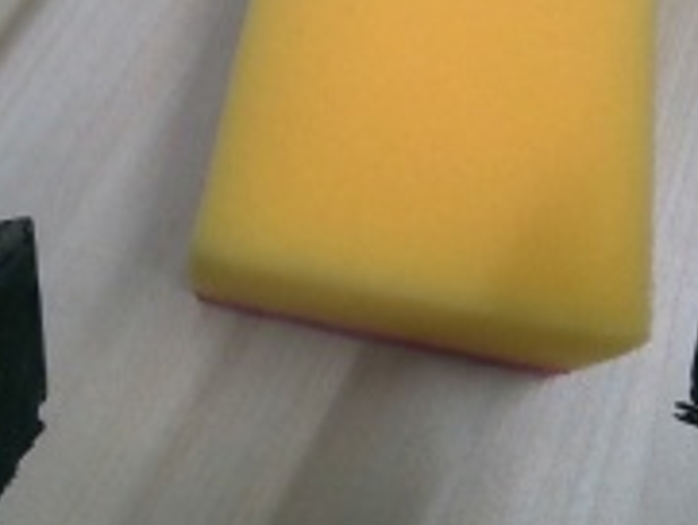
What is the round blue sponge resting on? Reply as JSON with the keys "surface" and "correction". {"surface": "a pale surface with a wood-like grain", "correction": "the sponge is yellow and block-shaped, not round and blue"}
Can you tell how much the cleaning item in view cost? No, the photo doesn't show its price.
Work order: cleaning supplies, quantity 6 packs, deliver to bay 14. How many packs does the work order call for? 6 packs
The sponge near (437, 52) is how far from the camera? The camera sees the sponge near (437, 52) at a depth of 0.138 metres.
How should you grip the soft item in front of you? Close your fingers gently on its opposite sides, since it will compress as you squeeze.
